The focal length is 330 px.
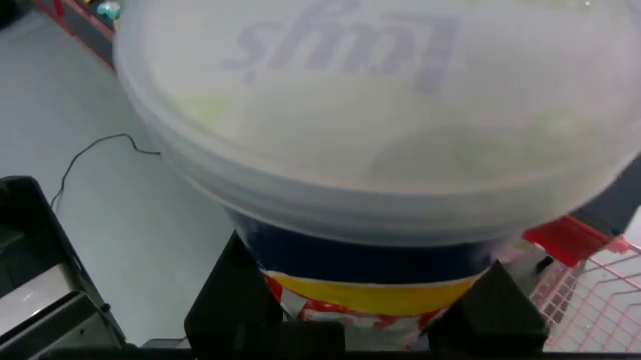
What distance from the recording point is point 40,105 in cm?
175.4

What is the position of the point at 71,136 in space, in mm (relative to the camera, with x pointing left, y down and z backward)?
(1216, -216, -1616)

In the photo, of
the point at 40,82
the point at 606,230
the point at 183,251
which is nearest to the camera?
the point at 606,230

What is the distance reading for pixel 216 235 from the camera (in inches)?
49.52

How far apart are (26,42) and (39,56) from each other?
0.220m

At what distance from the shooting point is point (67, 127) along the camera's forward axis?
64.95 inches

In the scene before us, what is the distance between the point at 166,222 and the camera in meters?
1.329

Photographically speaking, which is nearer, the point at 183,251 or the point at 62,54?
the point at 183,251

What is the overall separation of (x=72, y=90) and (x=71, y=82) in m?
0.071

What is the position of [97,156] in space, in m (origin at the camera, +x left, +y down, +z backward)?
(1.041, -0.112, -1.548)

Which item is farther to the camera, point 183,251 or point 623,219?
point 183,251

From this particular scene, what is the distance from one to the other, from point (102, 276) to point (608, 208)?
4.872 ft

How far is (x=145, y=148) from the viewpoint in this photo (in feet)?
4.978

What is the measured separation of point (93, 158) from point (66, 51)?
911 millimetres

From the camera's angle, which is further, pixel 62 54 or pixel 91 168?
pixel 62 54

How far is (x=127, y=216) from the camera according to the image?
4.505 ft

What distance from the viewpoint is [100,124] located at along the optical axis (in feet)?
5.365

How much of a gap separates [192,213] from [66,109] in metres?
1.035

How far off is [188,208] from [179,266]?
23.6cm

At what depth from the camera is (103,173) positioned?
4.913ft

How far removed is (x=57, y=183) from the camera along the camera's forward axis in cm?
148.4

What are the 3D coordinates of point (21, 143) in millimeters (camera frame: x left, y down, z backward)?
(1471, -183, -1628)

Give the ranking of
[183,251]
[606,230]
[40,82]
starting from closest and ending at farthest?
[606,230]
[183,251]
[40,82]
